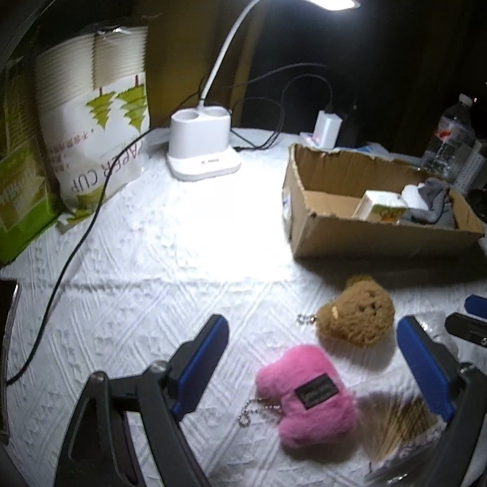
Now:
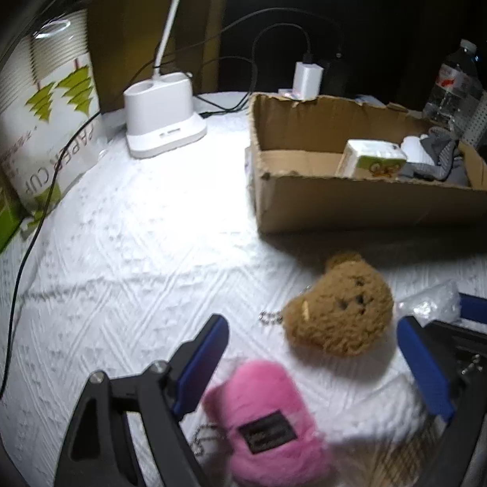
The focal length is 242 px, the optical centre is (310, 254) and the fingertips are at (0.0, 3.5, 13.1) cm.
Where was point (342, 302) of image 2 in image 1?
[360, 307]
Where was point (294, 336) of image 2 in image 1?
[327, 329]
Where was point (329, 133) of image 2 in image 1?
[346, 179]
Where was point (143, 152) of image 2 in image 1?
[187, 176]
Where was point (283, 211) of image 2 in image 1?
[317, 241]
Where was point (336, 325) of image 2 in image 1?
[357, 322]
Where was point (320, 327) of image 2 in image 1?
[346, 323]
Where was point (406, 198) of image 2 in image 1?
[405, 237]
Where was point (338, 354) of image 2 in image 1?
[357, 343]
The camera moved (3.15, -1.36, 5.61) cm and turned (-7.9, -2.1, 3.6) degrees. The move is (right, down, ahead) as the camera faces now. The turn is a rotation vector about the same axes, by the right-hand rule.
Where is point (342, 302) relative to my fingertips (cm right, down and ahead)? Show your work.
Same point in image 1: (360, 307)
Lens distortion: small
With the camera's turn undone = (360, 307) rotated by (7.9, 2.1, -3.6) degrees = (370, 270)
Shift in y = 270 - 302 = -32 px
Pixels from centre = 270 - 254 = 16 px
Depth = (focal length * move down - pixels from centre * move ahead) / shift = (242 * (-1.36) - 16 * 5.61) / (-32) = (-329.12 - 89.76) / (-32) = -418.88 / (-32) = 13.1 cm
Right of the camera = (x - centre x) * depth / focal length = (342 - 310) * 13.1 / 242 = 1.7 cm
Down from the camera = (y - centre y) * depth / focal length = (302 - 254) * 13.1 / 242 = 2.6 cm
From the fingertips = (right, down, depth) - fingertips = (1.7, 2.6, 13.1) - (0.0, 3.5, 13.1) = (1.7, -0.9, 0.0) cm
Between the fingers? yes
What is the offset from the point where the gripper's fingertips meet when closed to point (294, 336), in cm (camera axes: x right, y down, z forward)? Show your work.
Same point in image 1: (327, 329)
Lens distortion: small
With the camera's turn undone = (327, 329) rotated by (7.9, 2.1, -3.6) degrees = (339, 292)
Shift in x = 339 - 294 = 45 px
Pixels from centre = 339 - 310 = 29 px
Depth = (focal length * move right - pixels from centre * move ahead) / shift = (242 * 3.15 - 29 * 5.61) / 45 = (762.3 - 162.69) / 45 = 599.61 / 45 = 13.3 cm
Right of the camera: about -0.9 cm
Down from the camera: about 4.7 cm
From the fingertips = (right, down, depth) - fingertips = (-0.9, 4.7, 13.3) - (0.0, 3.5, 13.1) = (-0.9, 1.2, 0.2) cm
Between the fingers? maybe
